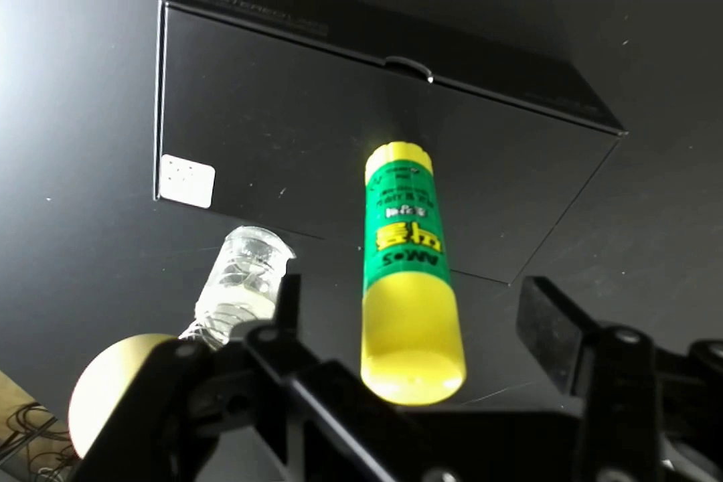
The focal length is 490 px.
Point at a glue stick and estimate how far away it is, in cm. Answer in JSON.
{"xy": [412, 355], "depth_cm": 13.6}
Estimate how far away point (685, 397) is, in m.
0.113
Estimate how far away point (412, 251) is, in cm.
16.3
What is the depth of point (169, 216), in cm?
35.9
